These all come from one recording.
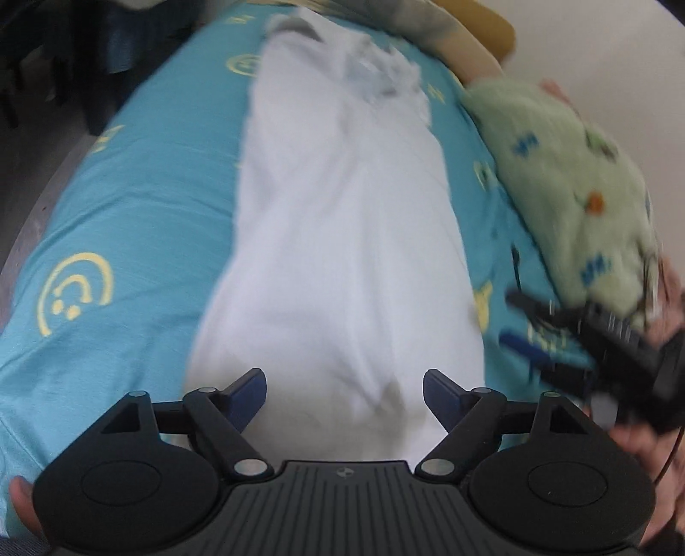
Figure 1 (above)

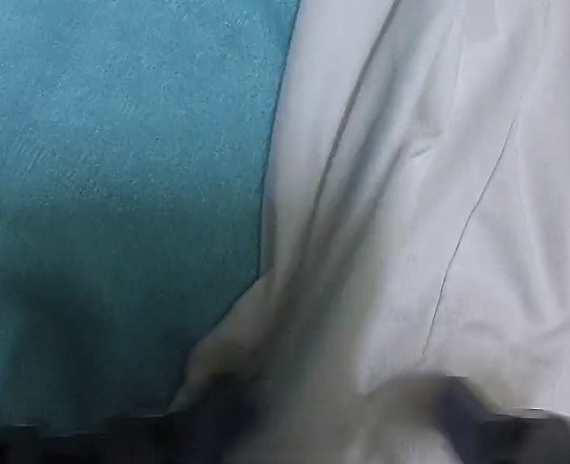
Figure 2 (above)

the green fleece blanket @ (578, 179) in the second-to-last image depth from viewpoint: 15.1in
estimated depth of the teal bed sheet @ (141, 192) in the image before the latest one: 8.8in
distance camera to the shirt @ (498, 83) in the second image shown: 6.8in
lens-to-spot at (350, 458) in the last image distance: 6.0in
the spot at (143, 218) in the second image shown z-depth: 6.3in
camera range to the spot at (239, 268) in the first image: 8.7in
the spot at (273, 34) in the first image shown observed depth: 12.6in
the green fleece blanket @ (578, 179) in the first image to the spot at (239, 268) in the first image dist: 19.9in
